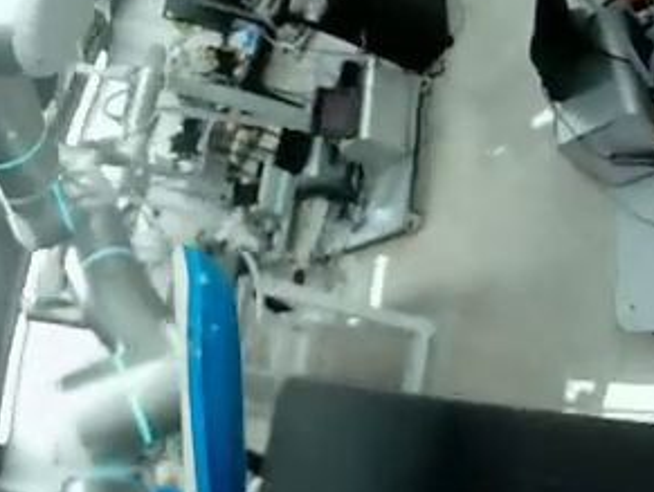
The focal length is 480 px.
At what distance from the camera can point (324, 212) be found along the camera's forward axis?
2.751m

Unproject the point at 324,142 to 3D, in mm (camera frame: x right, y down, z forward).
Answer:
(3, -512, 2332)

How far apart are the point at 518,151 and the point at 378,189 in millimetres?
763

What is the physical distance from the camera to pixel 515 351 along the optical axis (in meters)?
1.225

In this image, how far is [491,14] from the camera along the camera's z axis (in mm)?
1671

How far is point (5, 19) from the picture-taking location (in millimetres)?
291

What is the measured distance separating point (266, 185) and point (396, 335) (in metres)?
1.785

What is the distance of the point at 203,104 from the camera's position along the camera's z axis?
2059mm

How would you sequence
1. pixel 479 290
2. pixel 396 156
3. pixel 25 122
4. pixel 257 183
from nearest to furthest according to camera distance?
pixel 25 122 < pixel 479 290 < pixel 396 156 < pixel 257 183

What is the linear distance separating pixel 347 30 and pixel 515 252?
1.208m

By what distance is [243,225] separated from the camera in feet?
11.771

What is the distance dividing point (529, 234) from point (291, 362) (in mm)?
1719

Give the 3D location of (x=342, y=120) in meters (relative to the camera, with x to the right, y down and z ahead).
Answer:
(0.079, -0.507, 1.882)

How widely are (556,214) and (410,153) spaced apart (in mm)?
811

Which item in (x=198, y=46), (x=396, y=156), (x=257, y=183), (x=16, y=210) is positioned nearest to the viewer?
(x=16, y=210)

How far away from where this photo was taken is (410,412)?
1.356 ft

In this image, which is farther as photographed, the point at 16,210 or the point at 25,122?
the point at 16,210

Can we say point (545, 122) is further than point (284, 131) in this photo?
No

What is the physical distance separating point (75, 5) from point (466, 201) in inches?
57.05

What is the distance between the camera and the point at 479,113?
1653 millimetres

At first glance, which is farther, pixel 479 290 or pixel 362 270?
pixel 362 270

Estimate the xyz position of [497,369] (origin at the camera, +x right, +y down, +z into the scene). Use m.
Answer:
(0.499, 0.324, 1.269)

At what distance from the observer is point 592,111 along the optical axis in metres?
0.792
